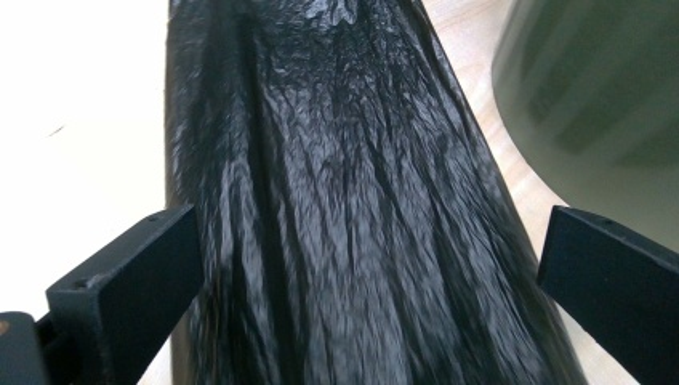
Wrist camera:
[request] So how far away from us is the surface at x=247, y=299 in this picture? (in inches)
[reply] 4.0
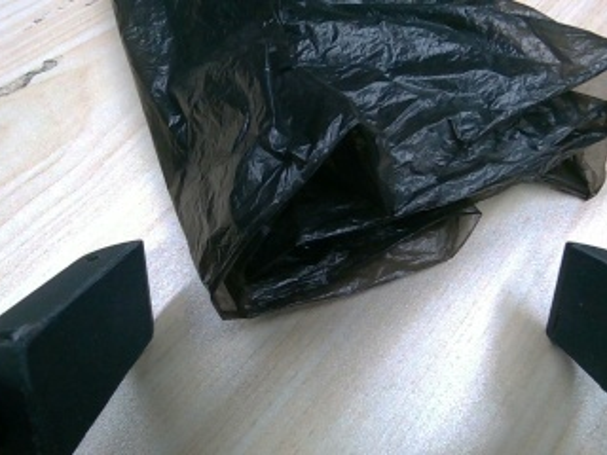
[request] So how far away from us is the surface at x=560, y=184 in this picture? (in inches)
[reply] 4.5
